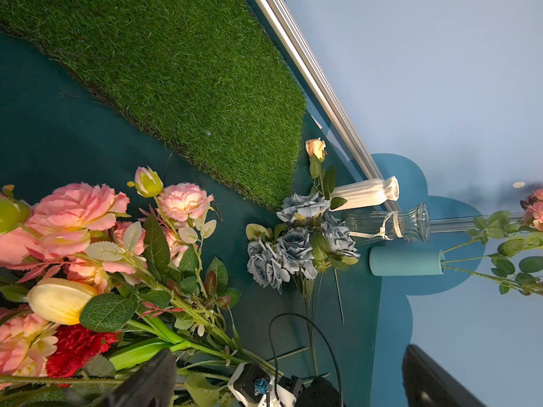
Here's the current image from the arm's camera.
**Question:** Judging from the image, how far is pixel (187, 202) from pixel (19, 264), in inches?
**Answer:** 5.4 inches

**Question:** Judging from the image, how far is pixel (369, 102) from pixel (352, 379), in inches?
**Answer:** 27.9 inches

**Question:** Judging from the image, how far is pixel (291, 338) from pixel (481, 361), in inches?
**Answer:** 23.7 inches

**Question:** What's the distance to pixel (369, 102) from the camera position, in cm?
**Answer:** I'd say 55.2 centimeters.

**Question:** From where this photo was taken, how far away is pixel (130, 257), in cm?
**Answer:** Its depth is about 22.9 centimeters.

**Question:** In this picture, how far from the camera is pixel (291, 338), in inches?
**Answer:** Close to 18.2 inches.

